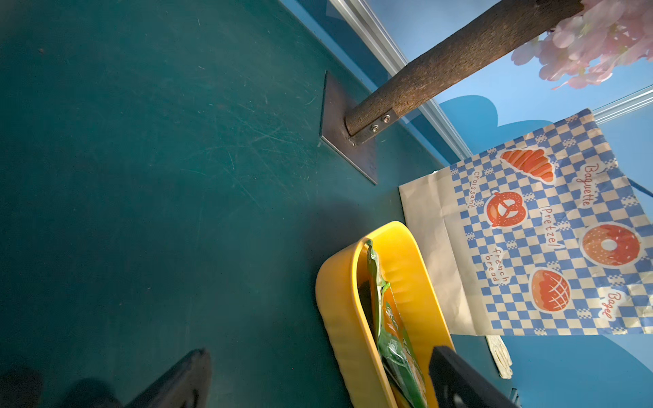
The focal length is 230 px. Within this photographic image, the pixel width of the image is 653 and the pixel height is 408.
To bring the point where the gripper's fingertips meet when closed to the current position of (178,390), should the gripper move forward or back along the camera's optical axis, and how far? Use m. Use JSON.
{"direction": "back", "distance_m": 0.023}

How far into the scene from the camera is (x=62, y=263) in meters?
0.123

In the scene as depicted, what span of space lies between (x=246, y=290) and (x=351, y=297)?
0.286ft

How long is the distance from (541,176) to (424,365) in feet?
0.960

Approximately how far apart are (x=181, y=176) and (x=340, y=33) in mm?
363

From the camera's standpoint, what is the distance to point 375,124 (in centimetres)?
33.7

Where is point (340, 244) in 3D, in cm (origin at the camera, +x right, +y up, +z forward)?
(2.3, -3.1, 28.5)

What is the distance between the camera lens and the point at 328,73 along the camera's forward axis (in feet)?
1.184

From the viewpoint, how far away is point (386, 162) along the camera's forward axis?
17.26 inches

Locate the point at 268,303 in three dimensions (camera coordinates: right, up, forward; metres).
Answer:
(-0.047, -0.069, 0.199)

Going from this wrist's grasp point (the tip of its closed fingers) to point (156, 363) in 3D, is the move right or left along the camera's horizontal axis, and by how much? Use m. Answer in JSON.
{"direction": "left", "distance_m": 0.102}

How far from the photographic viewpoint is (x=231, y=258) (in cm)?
18.7

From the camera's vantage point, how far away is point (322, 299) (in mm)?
220

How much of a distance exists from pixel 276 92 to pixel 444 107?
1.705ft

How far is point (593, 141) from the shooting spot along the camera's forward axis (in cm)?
28.6

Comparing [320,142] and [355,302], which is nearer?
[355,302]

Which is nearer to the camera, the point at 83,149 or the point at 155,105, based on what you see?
the point at 83,149

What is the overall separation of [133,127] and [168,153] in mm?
25

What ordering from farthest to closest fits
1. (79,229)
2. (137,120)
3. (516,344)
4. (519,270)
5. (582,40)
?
(516,344) > (519,270) > (582,40) > (137,120) > (79,229)

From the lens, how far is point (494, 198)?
13.64 inches

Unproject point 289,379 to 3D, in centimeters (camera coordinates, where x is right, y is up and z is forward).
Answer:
(-2.8, -12.9, 19.5)

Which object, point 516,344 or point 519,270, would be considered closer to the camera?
point 519,270

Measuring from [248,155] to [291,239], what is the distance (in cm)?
8.9

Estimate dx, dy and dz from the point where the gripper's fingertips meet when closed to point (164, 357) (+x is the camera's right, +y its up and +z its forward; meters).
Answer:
(-0.099, -0.031, 0.047)

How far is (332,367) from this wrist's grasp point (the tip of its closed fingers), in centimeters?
16.1

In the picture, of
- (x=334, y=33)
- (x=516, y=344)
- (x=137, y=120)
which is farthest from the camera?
(x=516, y=344)

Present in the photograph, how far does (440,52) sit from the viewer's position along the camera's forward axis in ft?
0.889
